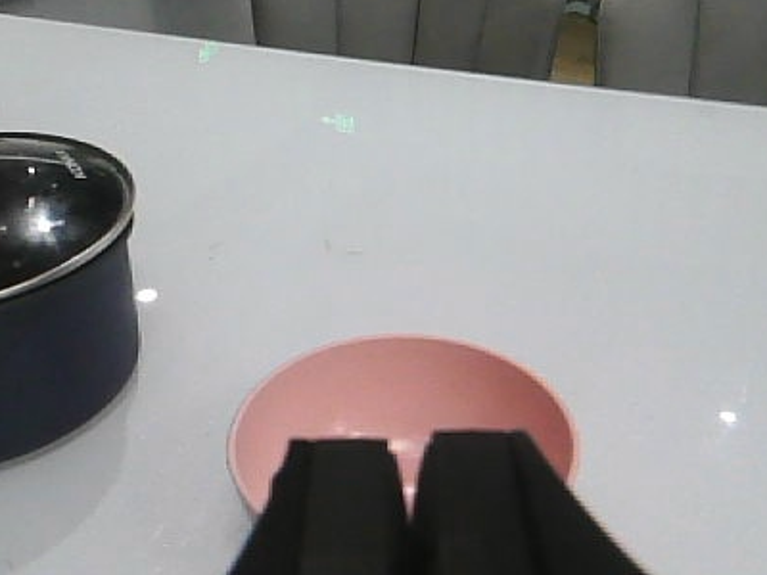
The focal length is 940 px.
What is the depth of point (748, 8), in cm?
126.5
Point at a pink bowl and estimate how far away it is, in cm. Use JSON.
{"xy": [395, 386], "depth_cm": 42.8}
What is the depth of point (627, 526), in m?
0.404
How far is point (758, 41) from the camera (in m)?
1.274
